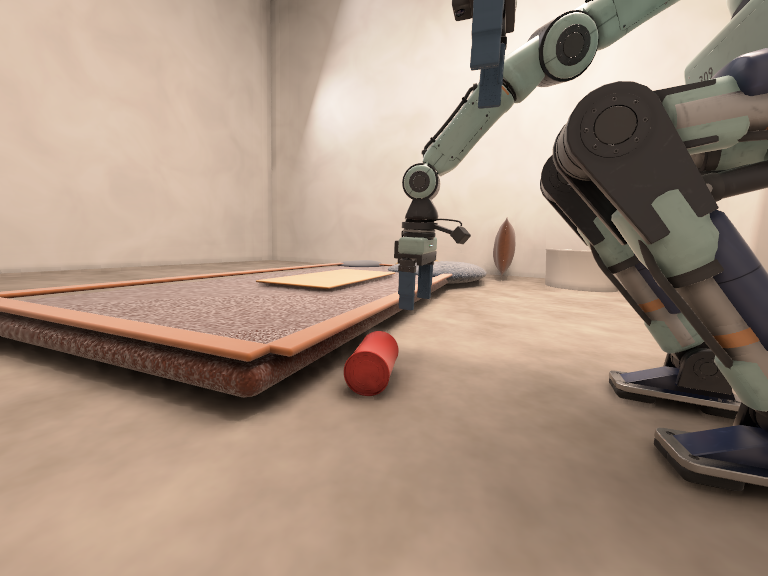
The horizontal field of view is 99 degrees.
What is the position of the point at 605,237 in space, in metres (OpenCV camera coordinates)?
(0.343, -0.078, 0.505)

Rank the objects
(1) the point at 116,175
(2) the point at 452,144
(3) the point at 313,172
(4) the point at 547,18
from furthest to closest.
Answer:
(3) the point at 313,172 > (4) the point at 547,18 > (1) the point at 116,175 > (2) the point at 452,144

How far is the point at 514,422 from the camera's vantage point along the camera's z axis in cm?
44.1

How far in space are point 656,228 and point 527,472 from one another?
277 millimetres

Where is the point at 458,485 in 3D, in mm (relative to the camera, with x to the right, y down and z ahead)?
(73, 194, 321)

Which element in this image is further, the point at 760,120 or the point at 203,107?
the point at 203,107

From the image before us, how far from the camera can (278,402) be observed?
47.0cm

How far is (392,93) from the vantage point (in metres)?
2.966

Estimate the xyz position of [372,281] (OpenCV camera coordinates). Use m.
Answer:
(-0.050, -0.028, 1.432)

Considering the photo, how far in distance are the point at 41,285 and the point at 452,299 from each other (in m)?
1.745

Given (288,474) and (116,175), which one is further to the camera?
(116,175)

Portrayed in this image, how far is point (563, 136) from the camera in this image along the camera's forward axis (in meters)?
0.351

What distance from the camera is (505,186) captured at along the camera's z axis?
272.5cm

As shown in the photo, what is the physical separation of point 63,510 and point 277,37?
13.631 ft

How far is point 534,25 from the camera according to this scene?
8.285ft

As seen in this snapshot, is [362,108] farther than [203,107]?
Yes

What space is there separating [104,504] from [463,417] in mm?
388

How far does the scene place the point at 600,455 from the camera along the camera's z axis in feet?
1.237

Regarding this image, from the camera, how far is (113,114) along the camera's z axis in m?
2.100

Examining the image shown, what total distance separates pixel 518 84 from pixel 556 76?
0.059 m

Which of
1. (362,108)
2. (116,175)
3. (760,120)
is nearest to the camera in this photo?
(760,120)

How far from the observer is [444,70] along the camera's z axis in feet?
9.152

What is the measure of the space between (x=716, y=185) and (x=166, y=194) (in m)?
2.973
